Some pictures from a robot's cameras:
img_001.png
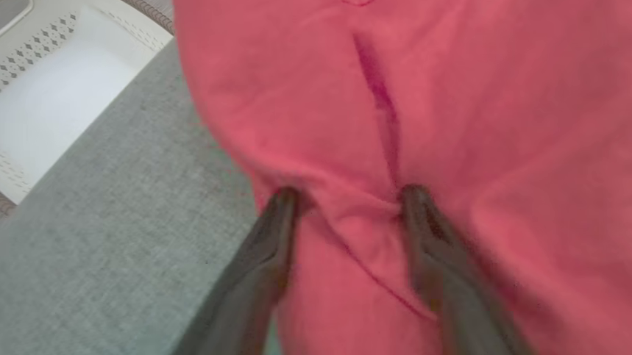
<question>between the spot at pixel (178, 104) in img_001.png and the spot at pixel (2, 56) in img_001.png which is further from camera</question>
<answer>the spot at pixel (2, 56) in img_001.png</answer>
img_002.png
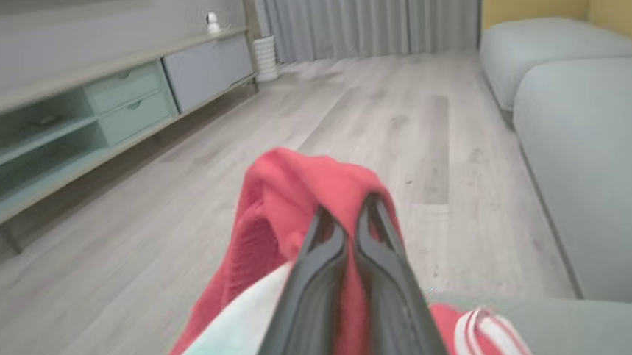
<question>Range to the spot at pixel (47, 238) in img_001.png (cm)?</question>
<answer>12.5 centimetres</answer>
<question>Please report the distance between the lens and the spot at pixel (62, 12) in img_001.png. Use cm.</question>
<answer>46.3 centimetres</answer>
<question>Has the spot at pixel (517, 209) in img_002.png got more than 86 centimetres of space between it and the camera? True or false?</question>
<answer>true</answer>
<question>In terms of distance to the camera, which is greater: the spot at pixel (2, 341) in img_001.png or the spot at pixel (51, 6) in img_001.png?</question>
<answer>the spot at pixel (51, 6) in img_001.png</answer>
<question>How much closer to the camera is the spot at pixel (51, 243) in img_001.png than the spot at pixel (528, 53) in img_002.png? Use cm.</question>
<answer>131.5 centimetres</answer>
